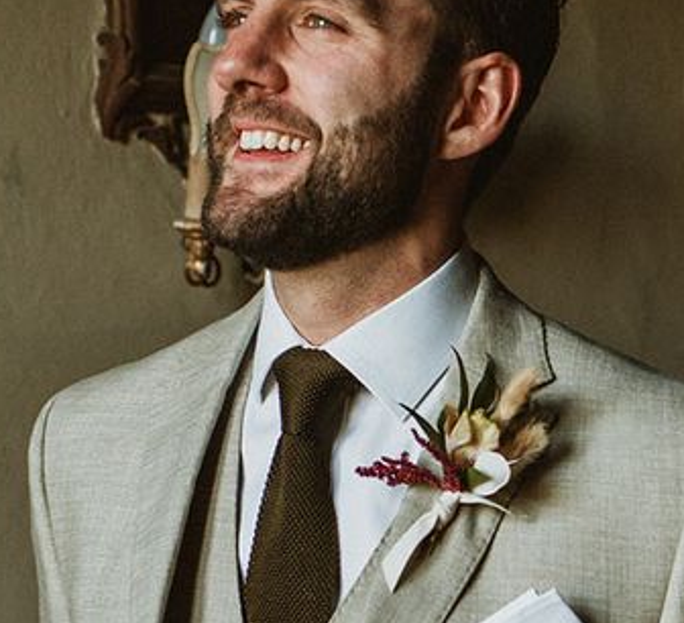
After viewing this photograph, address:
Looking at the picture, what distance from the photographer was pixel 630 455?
5.71ft

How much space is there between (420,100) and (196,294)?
1.97 feet

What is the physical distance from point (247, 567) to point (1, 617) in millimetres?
584

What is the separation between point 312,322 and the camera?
1.90m

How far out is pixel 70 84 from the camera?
2.38 meters

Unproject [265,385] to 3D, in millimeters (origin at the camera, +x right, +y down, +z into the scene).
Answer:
(-72, 70, 1911)

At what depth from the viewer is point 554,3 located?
7.04 feet

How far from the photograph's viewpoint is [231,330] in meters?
2.01

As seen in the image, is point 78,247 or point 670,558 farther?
point 78,247

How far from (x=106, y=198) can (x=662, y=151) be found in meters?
0.89

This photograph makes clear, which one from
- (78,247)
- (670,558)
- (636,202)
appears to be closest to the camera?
(670,558)

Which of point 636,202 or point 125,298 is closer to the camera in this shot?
point 125,298

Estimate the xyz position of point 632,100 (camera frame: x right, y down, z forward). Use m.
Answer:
(0.41, -0.30, 2.86)

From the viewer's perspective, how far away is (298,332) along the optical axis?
1910 millimetres

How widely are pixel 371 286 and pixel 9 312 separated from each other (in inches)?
23.2

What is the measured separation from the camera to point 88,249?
2378mm

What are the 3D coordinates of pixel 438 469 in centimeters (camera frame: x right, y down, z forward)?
(8, 14, 173)

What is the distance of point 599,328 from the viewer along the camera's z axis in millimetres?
2795

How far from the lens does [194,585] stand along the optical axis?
182cm

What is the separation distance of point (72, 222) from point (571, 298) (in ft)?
2.46

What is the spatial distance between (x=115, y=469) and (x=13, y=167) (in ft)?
1.73

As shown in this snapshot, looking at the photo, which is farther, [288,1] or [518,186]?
[518,186]

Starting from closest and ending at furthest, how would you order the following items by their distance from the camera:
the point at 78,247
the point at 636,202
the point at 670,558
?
the point at 670,558
the point at 78,247
the point at 636,202
